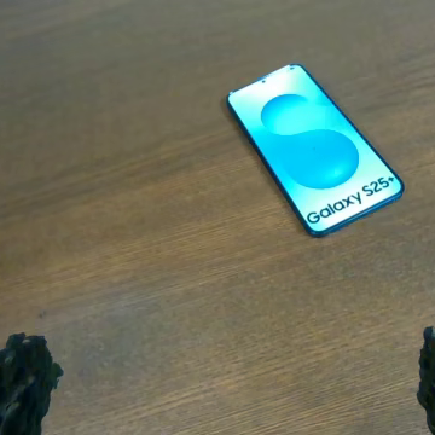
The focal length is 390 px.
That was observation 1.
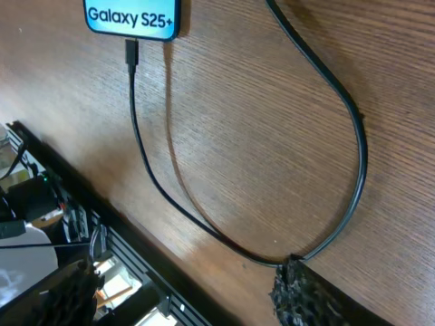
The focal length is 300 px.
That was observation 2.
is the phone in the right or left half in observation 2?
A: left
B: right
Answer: A
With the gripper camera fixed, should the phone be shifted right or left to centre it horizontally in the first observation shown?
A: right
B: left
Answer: B
